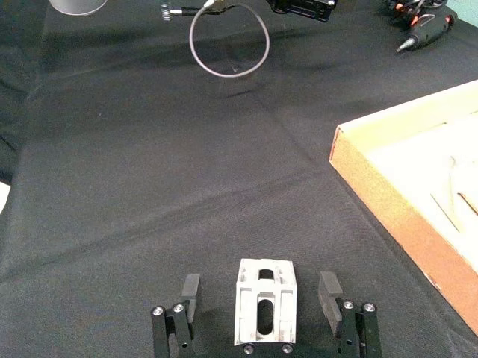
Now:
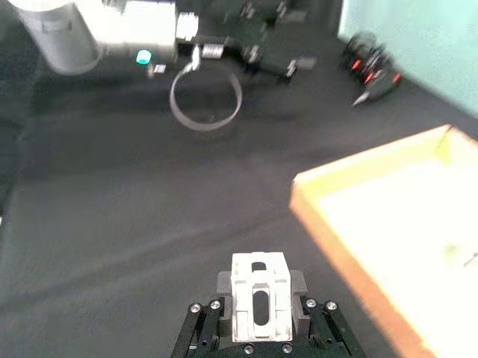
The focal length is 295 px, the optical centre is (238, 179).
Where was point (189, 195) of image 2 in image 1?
[212, 152]
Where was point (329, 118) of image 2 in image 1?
[369, 66]
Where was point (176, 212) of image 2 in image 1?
[199, 170]
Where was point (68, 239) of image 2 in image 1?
[81, 200]
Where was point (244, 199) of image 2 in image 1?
[275, 155]
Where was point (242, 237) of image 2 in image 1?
[275, 197]
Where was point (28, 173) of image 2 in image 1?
[38, 132]
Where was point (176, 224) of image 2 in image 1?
[199, 183]
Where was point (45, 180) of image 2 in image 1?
[56, 140]
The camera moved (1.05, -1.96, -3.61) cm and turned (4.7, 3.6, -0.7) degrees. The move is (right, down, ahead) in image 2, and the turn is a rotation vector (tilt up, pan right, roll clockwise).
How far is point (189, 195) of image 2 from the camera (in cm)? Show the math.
Match in image 1: (212, 152)
Lens distortion: small
Corrected for the turn = (212, 152) rotated by (-4.7, -3.6, 0.7) degrees = (194, 176)
Disparity in y = 176 - 195 = -19 px
Pixels from centre = 176 - 179 = -3 px
Depth = (focal length · move down - pixels from centre · move ahead) / disparity = (295 · (-1.96) - (-3) · (-3.61)) / (-19) = (-578.2 - 10.83) / (-19) = -589.03 / (-19) = 31.0 cm
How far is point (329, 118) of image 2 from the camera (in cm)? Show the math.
Match in image 1: (369, 66)
Lens distortion: small
Corrected for the turn = (369, 66) rotated by (-4.7, -3.6, 0.7) degrees = (345, 97)
Disparity in y = 97 - 118 = -21 px
Pixels from centre = 97 - 179 = -82 px
Depth = (focal length · move down - pixels from centre · move ahead) / disparity = (295 · (-1.96) - (-82) · (-3.61)) / (-21) = (-578.2 - 296.02) / (-21) = -874.22 / (-21) = 41.6 cm
